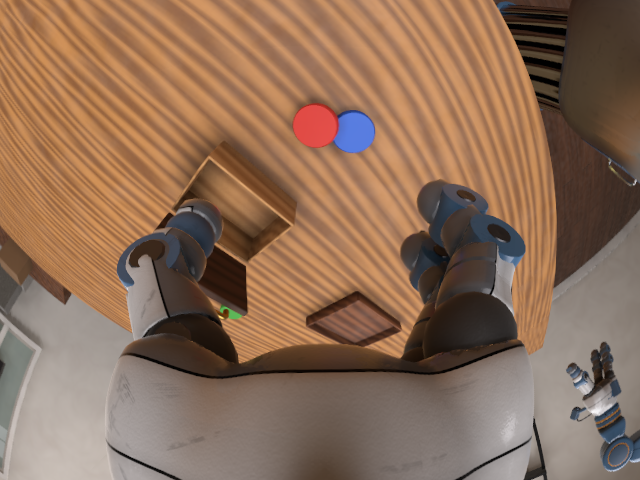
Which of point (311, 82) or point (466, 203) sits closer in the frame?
point (466, 203)

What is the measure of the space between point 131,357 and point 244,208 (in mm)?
291

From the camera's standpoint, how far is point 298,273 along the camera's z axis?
1.303 feet

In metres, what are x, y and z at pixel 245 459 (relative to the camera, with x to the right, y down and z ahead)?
(-0.009, 0.027, 0.021)

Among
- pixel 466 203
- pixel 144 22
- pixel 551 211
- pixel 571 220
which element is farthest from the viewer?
pixel 571 220

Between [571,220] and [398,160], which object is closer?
[398,160]

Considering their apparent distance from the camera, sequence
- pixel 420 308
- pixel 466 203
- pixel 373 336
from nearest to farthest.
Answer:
pixel 466 203 < pixel 420 308 < pixel 373 336

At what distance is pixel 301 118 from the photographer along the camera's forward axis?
0.758ft

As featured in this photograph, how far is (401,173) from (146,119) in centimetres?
32.3

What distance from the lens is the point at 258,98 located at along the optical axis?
22.5 centimetres

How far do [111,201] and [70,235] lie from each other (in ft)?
0.674

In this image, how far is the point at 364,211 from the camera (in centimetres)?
32.1

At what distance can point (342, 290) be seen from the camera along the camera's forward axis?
1.405ft

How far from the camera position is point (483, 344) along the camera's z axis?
40 millimetres

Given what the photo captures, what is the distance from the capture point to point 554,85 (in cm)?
28.3

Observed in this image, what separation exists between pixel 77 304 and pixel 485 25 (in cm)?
324.7

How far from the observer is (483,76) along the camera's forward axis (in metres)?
0.197

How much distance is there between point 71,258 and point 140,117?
0.449 meters

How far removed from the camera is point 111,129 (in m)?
0.222

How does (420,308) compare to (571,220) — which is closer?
(420,308)

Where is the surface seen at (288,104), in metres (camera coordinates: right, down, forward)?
(-0.033, -0.142, 0.231)

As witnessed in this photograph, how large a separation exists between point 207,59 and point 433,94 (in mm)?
244

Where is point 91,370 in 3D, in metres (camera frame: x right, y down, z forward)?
(-2.246, 1.283, 1.442)
